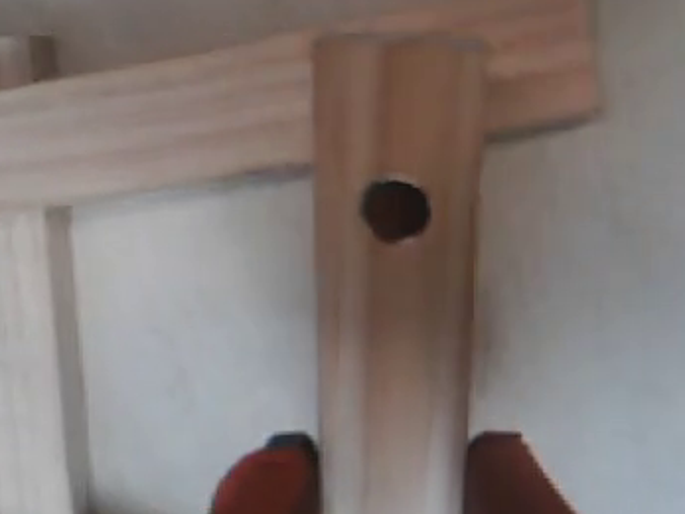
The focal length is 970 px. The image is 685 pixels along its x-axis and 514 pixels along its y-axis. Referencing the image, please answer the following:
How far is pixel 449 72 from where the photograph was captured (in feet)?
0.300

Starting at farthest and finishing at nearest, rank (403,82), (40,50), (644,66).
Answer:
(40,50), (644,66), (403,82)

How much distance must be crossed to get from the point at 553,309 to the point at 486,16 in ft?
0.135

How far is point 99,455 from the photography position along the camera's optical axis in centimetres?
16.1

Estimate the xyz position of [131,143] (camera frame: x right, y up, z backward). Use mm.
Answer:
(-28, 15, -133)

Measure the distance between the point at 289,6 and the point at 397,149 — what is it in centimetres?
5.1

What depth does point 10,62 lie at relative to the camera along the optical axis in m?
0.140

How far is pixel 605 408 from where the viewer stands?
5.26 inches

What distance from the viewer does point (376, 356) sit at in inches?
3.88

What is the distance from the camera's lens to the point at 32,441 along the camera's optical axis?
16.0 cm

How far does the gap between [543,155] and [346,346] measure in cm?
4.6

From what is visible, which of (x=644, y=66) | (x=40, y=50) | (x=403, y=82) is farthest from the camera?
(x=40, y=50)

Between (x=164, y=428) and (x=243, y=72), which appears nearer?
(x=243, y=72)

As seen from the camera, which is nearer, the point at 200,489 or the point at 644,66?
the point at 644,66

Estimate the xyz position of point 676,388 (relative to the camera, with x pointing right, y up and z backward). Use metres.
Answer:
(0.045, -0.018, -0.130)

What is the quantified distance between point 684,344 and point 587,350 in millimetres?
13

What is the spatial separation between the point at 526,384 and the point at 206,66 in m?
0.062

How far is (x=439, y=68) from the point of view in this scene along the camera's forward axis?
91 mm

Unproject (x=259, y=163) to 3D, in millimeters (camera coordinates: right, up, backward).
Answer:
(-11, 12, -128)

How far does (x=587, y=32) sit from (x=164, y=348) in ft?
0.262

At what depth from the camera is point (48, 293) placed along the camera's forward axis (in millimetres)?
151

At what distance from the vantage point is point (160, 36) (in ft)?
0.471

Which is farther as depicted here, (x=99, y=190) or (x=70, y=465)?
(x=70, y=465)
